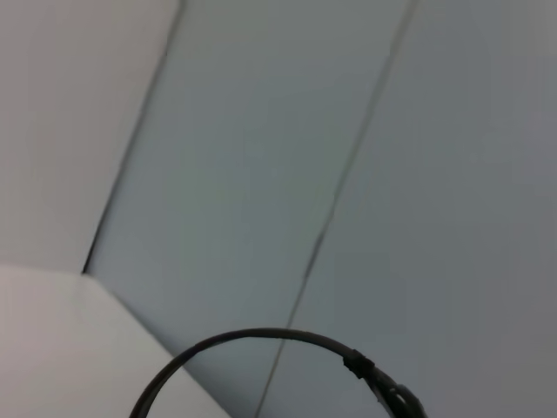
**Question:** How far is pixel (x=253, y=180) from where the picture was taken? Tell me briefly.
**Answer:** In this image, the depth of pixel (x=253, y=180) is roughly 23.5 in.

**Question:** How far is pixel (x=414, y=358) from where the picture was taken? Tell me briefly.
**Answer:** In this image, the depth of pixel (x=414, y=358) is roughly 16.7 in.

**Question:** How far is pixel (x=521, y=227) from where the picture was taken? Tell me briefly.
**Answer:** In this image, the depth of pixel (x=521, y=227) is roughly 15.0 in.

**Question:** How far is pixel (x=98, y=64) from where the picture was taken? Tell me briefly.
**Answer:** In this image, the depth of pixel (x=98, y=64) is roughly 27.7 in.

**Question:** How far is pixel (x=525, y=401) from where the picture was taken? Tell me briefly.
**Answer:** In this image, the depth of pixel (x=525, y=401) is roughly 14.0 in.

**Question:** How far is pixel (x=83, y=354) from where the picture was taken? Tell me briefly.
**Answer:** In this image, the depth of pixel (x=83, y=354) is roughly 21.7 in.

